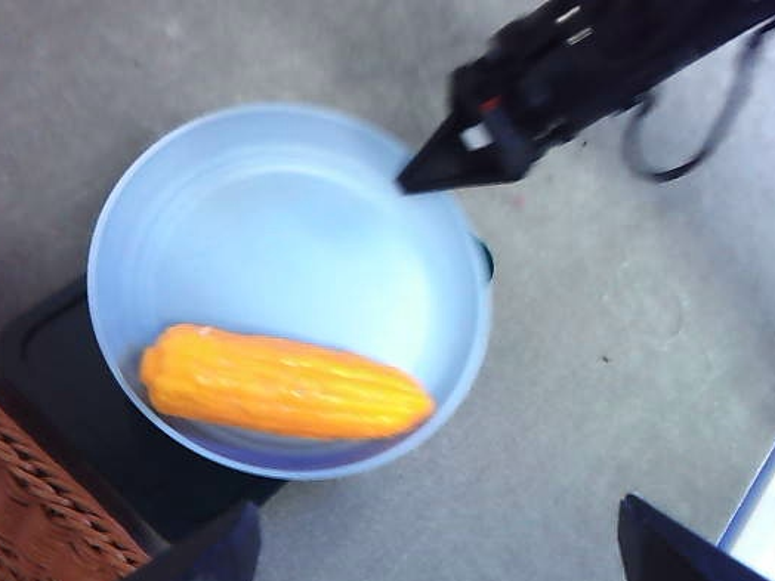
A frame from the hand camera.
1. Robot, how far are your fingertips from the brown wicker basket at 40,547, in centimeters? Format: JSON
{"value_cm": 27.0}
